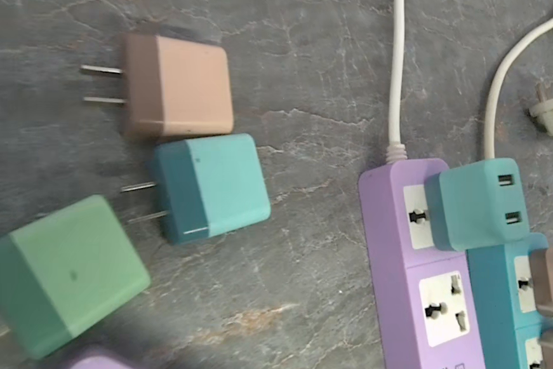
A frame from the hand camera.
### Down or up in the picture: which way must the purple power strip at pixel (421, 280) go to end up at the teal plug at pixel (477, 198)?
Up.

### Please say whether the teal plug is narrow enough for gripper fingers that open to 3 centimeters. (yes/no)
No.

